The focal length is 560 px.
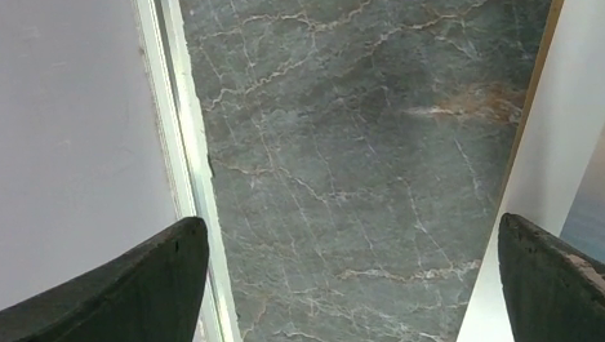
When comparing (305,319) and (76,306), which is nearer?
(76,306)

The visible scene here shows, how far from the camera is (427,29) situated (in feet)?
0.46

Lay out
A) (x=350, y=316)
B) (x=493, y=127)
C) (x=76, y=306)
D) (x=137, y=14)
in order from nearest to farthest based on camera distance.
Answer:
(x=76, y=306) < (x=493, y=127) < (x=350, y=316) < (x=137, y=14)

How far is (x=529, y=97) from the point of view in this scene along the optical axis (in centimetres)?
13.2

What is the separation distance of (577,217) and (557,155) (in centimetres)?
1.7

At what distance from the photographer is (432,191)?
160 millimetres

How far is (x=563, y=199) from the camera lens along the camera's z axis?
0.14 metres

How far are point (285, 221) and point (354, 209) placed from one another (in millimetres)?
32

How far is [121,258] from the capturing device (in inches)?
4.55

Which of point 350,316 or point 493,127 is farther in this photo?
point 350,316

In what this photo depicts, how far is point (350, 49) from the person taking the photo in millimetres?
157

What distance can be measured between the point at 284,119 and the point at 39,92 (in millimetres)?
126

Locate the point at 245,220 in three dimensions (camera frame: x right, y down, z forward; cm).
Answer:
(-2.1, 1.8, 21.5)

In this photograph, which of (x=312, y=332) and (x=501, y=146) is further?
(x=312, y=332)

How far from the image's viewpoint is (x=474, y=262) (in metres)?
0.16

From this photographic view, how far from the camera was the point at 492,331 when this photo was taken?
0.539 ft

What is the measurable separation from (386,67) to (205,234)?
6.6 centimetres

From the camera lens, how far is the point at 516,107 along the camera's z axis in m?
0.14

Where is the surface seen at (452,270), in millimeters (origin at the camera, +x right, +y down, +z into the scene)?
(46, 30, 167)

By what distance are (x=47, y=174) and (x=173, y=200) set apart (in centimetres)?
7.4

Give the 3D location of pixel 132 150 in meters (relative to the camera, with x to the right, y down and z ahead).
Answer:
(-0.085, -0.011, 0.292)

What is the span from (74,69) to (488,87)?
7.63 inches

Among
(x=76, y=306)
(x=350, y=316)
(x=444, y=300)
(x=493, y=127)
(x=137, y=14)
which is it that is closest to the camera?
(x=76, y=306)
